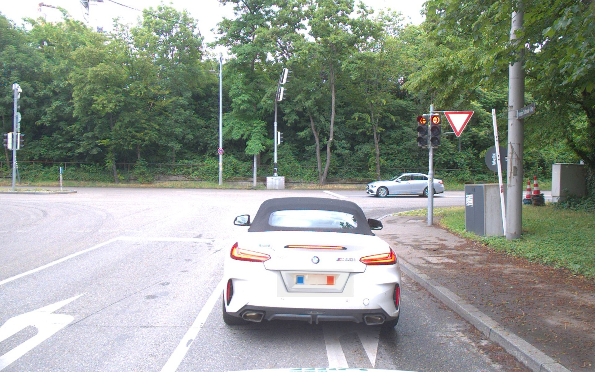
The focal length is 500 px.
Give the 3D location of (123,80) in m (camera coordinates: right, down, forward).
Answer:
(-13.87, -7.56, 38.80)

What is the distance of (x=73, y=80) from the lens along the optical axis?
39.8 metres

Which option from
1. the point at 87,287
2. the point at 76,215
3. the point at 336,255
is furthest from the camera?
the point at 76,215

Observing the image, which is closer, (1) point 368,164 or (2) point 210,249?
(2) point 210,249

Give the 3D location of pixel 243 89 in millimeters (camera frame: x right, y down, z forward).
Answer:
(-4694, -7105, 39737)

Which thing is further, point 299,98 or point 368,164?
point 368,164

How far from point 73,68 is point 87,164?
8068mm

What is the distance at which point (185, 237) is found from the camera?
12277 millimetres

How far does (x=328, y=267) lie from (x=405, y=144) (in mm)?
38195

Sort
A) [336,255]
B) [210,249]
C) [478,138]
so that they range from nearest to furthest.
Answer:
[336,255], [210,249], [478,138]

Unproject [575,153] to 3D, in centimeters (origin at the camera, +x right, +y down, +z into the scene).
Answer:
(1018, -103, 1863)

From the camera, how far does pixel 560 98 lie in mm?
16009

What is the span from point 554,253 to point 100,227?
1136cm

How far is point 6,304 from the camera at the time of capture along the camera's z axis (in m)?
5.94

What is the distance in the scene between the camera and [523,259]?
9139 mm

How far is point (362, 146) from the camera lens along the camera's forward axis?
41393 millimetres

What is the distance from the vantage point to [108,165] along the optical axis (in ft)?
128

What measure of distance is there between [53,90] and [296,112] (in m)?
18.7

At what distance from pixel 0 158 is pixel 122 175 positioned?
10440mm

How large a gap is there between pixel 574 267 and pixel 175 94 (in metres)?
36.3

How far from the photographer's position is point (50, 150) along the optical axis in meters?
40.4

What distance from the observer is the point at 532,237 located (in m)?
11.1

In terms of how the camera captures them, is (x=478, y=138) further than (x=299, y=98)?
Yes
